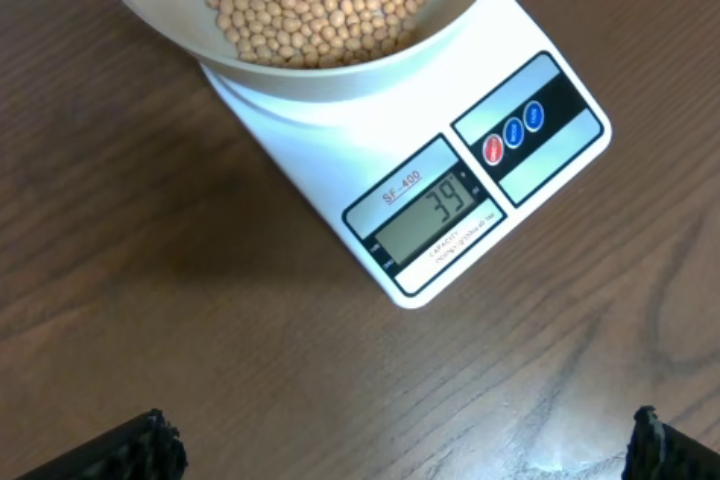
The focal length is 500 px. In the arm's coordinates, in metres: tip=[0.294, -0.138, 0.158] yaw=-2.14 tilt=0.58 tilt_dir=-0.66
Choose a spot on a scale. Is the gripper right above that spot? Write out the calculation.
Scale: at (426, 164)
Spot straight below the gripper: (385, 376)
Gap right in the picture ≈ 0.018 m
Gap up in the picture ≈ 0.108 m
Picture right, in the arm's axes = (cos(yaw), sin(yaw)) = (cos(-2.14), sin(-2.14)) = (-0.539, -0.842)
Picture up, in the arm's axes = (-sin(yaw), cos(yaw)) = (0.842, -0.539)
Move = gap right × picture right + gap up × picture up = 0.018 × (-0.539, -0.842) + 0.108 × (0.842, -0.539) = (0.081, -0.073) m
New position = tip + move = (0.294, -0.138) + (0.081, -0.073) = (0.375, -0.211) m
Distance to move = √(0.081² + (-0.073)²) = 0.109 m
Lined up (within 0.02 m)? 0.109 ≥ 0.02, so no
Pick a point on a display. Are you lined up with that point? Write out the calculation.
Display: at (436, 210)
Spot straight below the gripper: (385, 376)
Gap right in the picture ≈ 0.024 m
Gap up in the picture ≈ 0.085 m
Picture right, in the arm's axes = (cos(yaw), sin(yaw)) = (cos(-2.14), sin(-2.14)) = (-0.539, -0.842)
Picture up, in the arm's axes = (-sin(yaw), cos(yaw)) = (0.842, -0.539)
Move = gap right × picture right + gap up × picture up = 0.024 × (-0.539, -0.842) + 0.085 × (0.842, -0.539) = (0.059, -0.066) m
New position = tip + move = (0.294, -0.138) + (0.059, -0.066) = (0.353, -0.204) m
Distance to move = √(0.059² + (-0.066)²) = 0.089 m
Lined up (within 0.02 m)? 0.089 ≥ 0.02, so no
